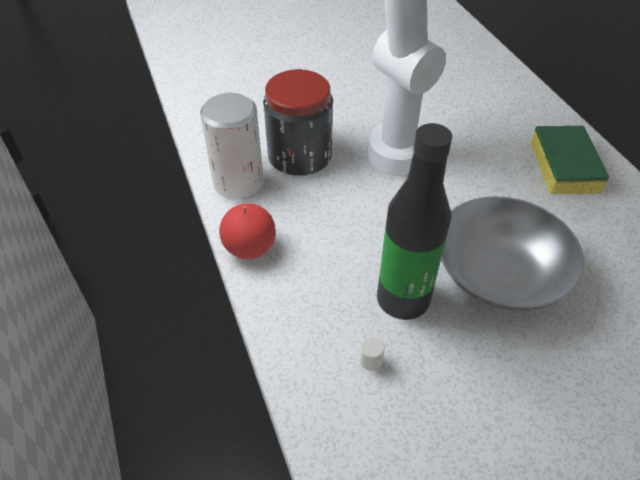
**Question:** Between the cylinder near (371, 353) and the sponge near (568, 160), which is further from where the shot was taken?
A) the sponge
B) the cylinder
**Answer:** A

**Question:** Between the can near (233, 144) and the bottle near (416, 228), which is further from where the shot was taken?
A) the bottle
B) the can
**Answer:** B

**Question:** Between pixel (218, 186) and pixel (151, 102), which is further from where the shot was taken?
A) pixel (218, 186)
B) pixel (151, 102)
**Answer:** B

**Question:** Between pixel (143, 161) and pixel (492, 373), which is further from where the shot was taken?
A) pixel (492, 373)
B) pixel (143, 161)
**Answer:** B

